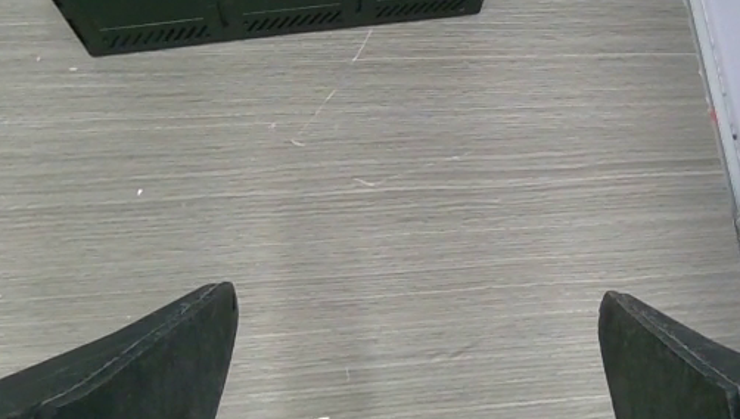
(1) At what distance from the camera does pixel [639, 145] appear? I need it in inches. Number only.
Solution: 16.2
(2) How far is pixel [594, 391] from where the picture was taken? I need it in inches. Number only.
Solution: 14.2
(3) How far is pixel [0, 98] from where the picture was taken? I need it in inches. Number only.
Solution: 15.6
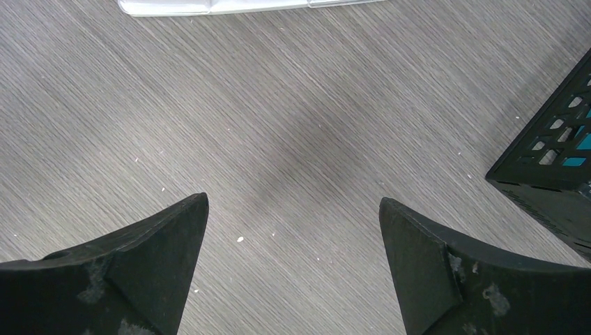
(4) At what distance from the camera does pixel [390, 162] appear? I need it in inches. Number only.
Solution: 10.2
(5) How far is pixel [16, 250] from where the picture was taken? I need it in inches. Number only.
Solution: 10.6
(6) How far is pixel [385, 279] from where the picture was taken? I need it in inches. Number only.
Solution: 10.5
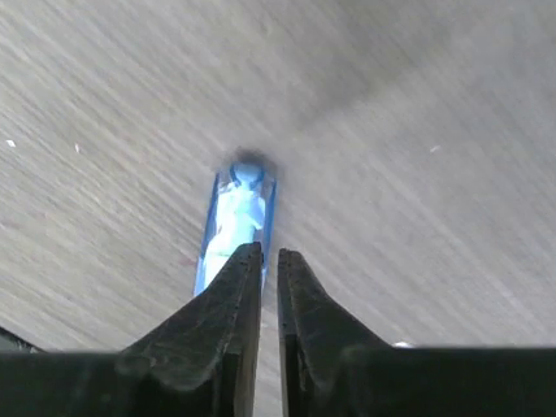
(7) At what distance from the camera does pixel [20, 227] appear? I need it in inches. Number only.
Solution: 8.6
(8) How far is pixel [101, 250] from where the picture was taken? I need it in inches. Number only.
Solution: 8.8
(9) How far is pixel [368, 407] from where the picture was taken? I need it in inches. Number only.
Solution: 1.3
